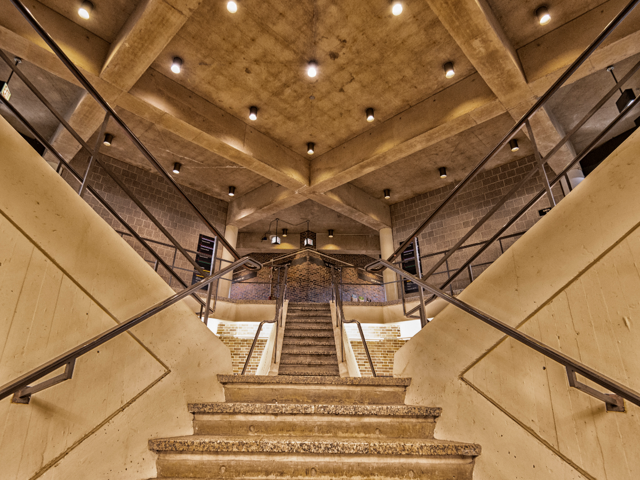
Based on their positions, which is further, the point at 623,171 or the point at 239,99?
the point at 239,99

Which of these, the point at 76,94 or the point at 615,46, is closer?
the point at 615,46

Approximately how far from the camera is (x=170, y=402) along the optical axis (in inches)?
78.2

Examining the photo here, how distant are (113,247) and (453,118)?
512 cm

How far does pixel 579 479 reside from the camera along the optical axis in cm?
131

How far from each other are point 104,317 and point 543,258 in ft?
6.85

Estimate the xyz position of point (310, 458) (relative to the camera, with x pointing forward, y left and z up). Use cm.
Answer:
(162, 4, -100)

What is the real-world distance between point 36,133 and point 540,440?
288 cm

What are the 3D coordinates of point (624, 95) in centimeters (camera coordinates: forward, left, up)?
(527, -456, 216)

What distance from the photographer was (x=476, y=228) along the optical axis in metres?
2.63

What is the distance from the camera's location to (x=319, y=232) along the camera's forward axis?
11719 millimetres

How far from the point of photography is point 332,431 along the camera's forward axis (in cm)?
194

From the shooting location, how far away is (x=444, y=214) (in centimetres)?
884

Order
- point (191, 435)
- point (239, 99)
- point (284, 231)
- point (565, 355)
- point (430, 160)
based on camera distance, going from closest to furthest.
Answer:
point (565, 355), point (191, 435), point (239, 99), point (430, 160), point (284, 231)

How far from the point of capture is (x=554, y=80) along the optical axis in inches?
183

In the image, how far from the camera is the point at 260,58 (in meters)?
5.11

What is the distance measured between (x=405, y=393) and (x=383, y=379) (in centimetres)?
19

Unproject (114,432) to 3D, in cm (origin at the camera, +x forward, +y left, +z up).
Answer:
(162, 94, -88)

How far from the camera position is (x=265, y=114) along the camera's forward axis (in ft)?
20.2

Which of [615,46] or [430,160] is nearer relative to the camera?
[615,46]

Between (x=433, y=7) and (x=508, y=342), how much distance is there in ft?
11.8

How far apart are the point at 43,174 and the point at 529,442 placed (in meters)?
2.39

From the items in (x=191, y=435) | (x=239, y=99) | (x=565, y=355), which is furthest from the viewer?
(x=239, y=99)
